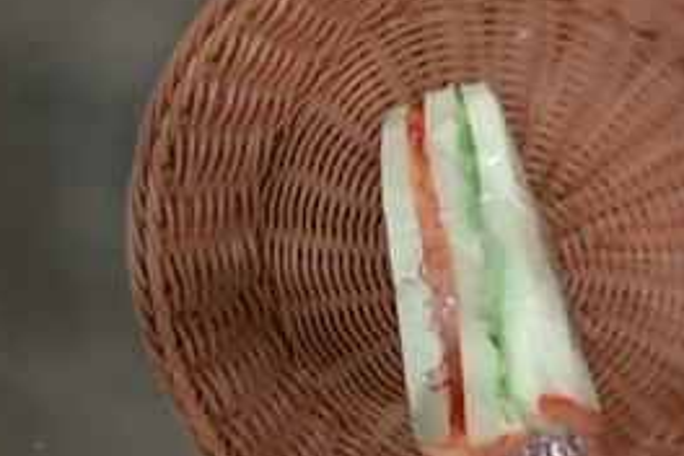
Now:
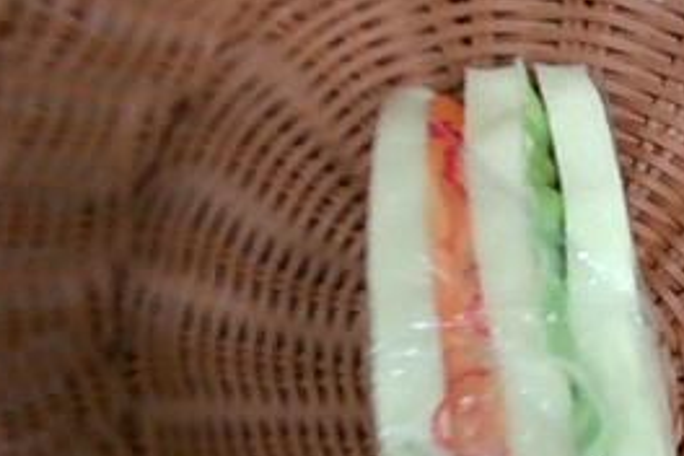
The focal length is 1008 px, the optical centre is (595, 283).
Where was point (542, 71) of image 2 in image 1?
[464, 88]
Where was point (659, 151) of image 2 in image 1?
[537, 121]
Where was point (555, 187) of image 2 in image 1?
[472, 150]
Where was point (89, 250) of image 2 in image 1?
[241, 222]
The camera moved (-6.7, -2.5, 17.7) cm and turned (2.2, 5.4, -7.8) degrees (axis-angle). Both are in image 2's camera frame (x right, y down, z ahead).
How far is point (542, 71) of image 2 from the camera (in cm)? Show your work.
Match in image 1: (464, 88)
Lens distortion: small
With the camera's turn undone = (464, 88) rotated by (-2.2, -5.4, 7.8) degrees = (393, 103)
Shift in x = 393 − 542 = -149 px
Pixels from centre = 393 − 595 = -202 px
Depth = (focal length × move right − pixels from centre × move ahead) / shift = (1008 × (-6.7) − (-202) × 17.7) / (-149) = (-6753.6 − (-3575.4)) / (-149) = -3178.2 / (-149) = 21.3 cm
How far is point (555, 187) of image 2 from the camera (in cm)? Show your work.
Match in image 1: (472, 150)
Lens distortion: small
With the camera's turn undone = (472, 150) rotated by (-2.2, -5.4, 7.8) degrees = (392, 165)
Shift in x = 392 − 555 = -163 px
Pixels from centre = 392 − 595 = -203 px
Depth = (focal length × move right − pixels from centre × move ahead) / shift = (1008 × (-6.7) − (-203) × 17.7) / (-163) = (-6753.6 − (-3593.1)) / (-163) = -3160.5 / (-163) = 19.4 cm
